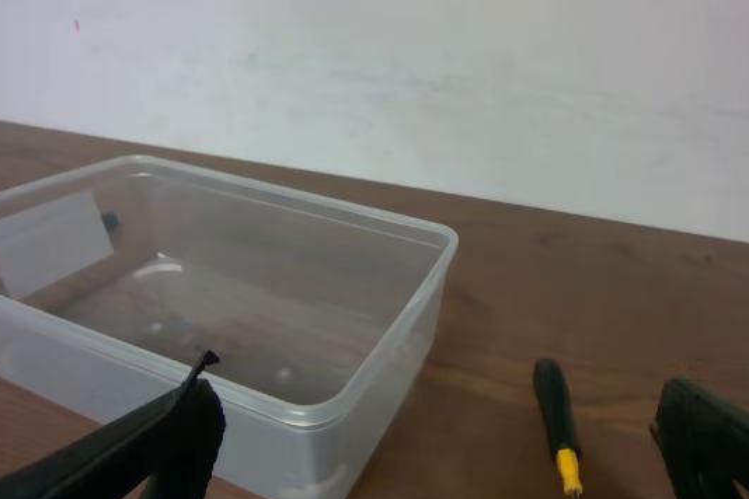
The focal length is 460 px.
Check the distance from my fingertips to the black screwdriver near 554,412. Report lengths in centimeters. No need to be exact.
about 23 centimeters
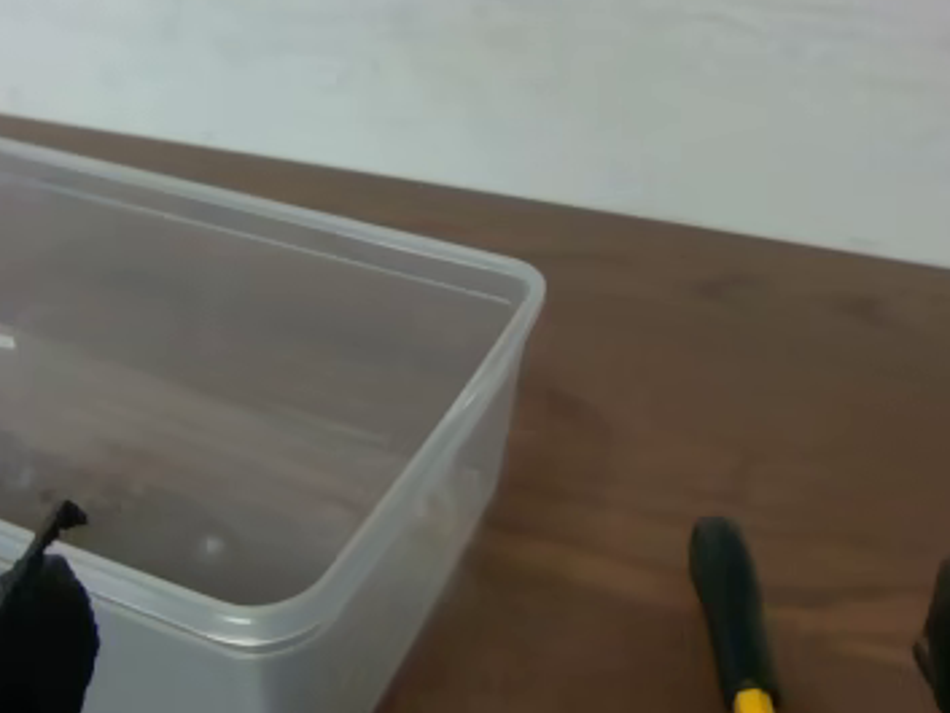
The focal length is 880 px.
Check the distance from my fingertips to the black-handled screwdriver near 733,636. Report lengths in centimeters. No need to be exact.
about 23 centimeters
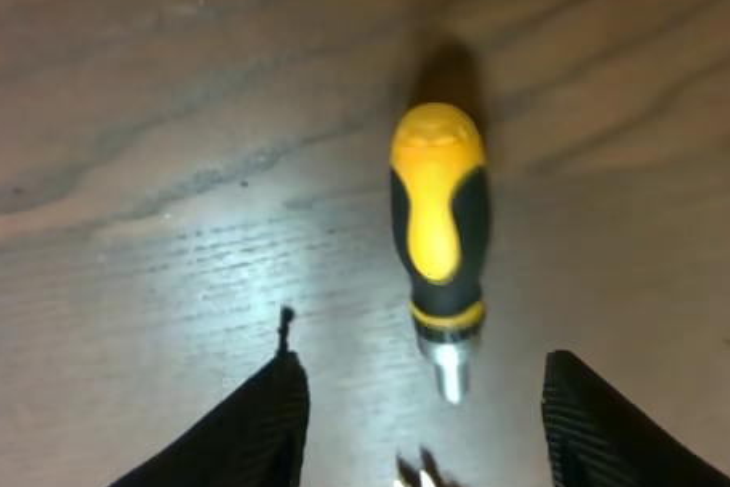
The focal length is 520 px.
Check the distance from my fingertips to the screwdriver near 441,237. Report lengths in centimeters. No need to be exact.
about 5 centimeters
